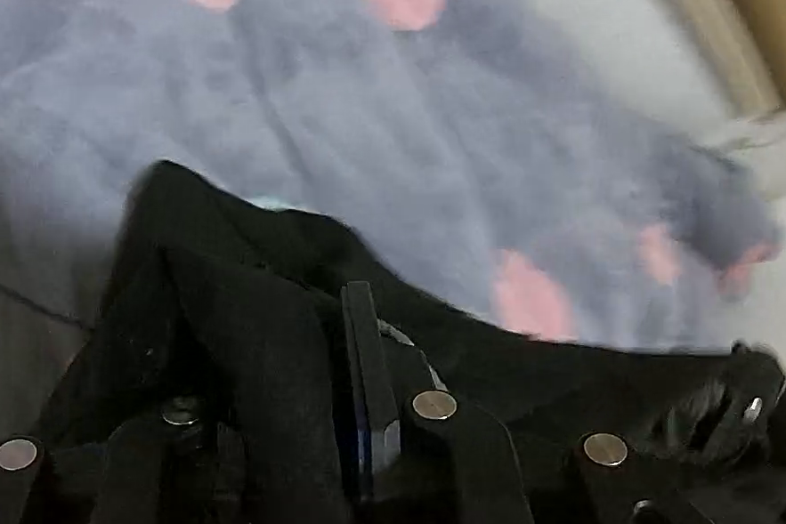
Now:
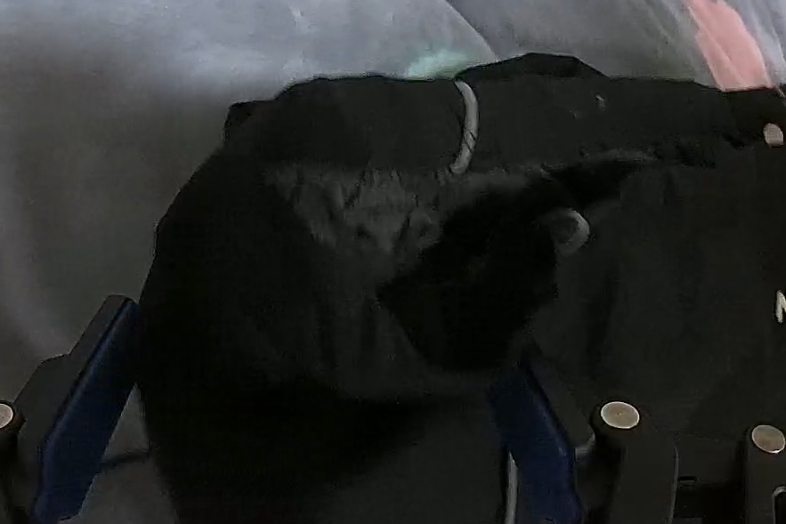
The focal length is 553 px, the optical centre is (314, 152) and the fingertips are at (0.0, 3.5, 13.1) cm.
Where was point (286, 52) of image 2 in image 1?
[195, 157]
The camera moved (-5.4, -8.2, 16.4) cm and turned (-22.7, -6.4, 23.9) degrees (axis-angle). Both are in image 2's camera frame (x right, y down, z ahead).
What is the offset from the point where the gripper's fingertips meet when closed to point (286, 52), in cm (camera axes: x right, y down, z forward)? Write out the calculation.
Match in image 1: (195, 157)
Lens distortion: small
Corrected for the turn = (195, 157) rotated by (22.7, 6.4, -23.9) degrees = (218, -26)
Parallax in y = -26 - 52 = -78 px
Pixels from centre = -26 - 152 = -178 px
Depth = (focal length * move down - pixels from centre * move ahead) / parallax = (553 * (-8.2) - (-178) * 16.4) / (-78) = (-4534.6 - (-2919.2)) / (-78) = -1615.4 / (-78) = 20.7 cm
Right of the camera = (x - centre x) * depth / focal length = (286 - 314) * 20.7 / 553 = -1.0 cm
Down from the camera = (y - centre y) * depth / focal length = (52 - 152) * 20.7 / 553 = -3.7 cm
From the fingertips = (right, down, depth) - fingertips = (-1.0, -3.7, 20.7) - (0.0, 3.5, 13.1) = (-1.0, -7.2, 7.6) cm
Between the fingers? no
